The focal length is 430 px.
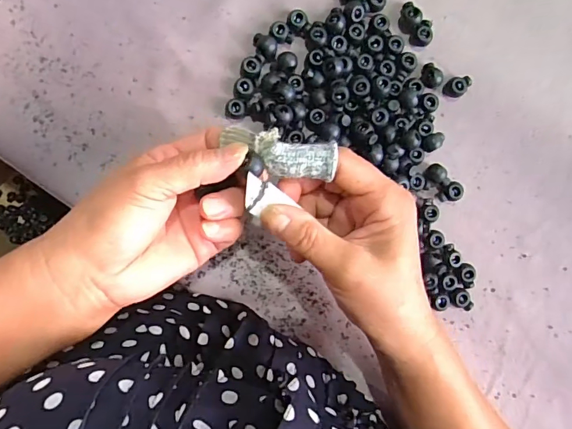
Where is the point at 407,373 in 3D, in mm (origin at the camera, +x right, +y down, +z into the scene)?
(73, 96, 265)

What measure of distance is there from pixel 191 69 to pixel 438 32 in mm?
200

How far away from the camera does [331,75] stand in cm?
32.1

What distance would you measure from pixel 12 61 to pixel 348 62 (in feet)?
0.828

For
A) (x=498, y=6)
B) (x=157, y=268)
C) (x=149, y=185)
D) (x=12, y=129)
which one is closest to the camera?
(x=149, y=185)

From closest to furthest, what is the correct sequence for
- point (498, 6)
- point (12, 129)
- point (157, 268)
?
point (157, 268) < point (12, 129) < point (498, 6)

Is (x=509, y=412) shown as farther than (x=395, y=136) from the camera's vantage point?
Yes

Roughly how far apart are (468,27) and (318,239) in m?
0.240

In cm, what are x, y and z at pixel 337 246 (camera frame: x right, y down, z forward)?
(2.9, 1.8, 24.0)

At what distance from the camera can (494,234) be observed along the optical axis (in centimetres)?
35.2

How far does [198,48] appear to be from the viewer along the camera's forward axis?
328 millimetres

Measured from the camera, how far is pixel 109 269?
231mm

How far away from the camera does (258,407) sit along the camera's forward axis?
0.227 metres

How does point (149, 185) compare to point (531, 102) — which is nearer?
point (149, 185)

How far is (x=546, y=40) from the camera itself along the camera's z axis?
35.9cm

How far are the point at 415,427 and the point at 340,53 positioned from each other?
27.1 centimetres

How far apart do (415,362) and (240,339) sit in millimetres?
115

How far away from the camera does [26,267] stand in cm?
22.8

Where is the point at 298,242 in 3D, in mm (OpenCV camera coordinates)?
(7, 15, 241)

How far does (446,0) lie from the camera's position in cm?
34.8

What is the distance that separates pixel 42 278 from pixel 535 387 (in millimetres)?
377

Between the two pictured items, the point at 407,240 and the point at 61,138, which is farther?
the point at 61,138

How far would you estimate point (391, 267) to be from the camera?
241mm
